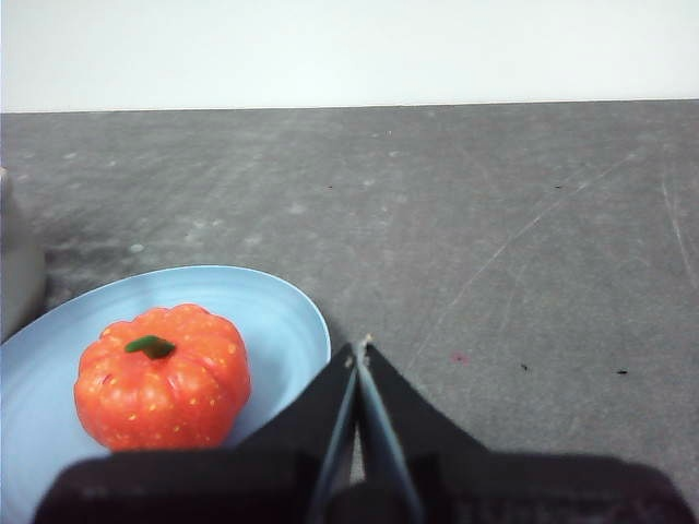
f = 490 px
> Quick one: how much further out is the point at <57, 151> than the point at <564, 314>?
a. 166 mm b. 339 mm
b.
> For this photo, is the point at <4, 82> or the point at <594, 60> closer to the camera?
a. the point at <594, 60> b. the point at <4, 82>
a.
> Does the point at <297, 406> sit beyond the 72 mm mark from the camera?
a. No b. Yes
b.
> Please tell me the depth of the point at <457, 59> as seen from the camera.
a. 347 mm b. 702 mm
b.
> Q: distance between the point at <297, 406> and the point at <659, 173>?
a. 512 mm b. 985 mm
a.
> In three-dimensional space, how far apart are the point at <594, 60> and the point at <564, 314>?
a. 505 mm b. 1050 mm
a.
> How far is the point at <457, 59> from the point at <57, 151>?
a. 816 mm b. 1728 mm c. 1188 mm d. 561 mm
d.
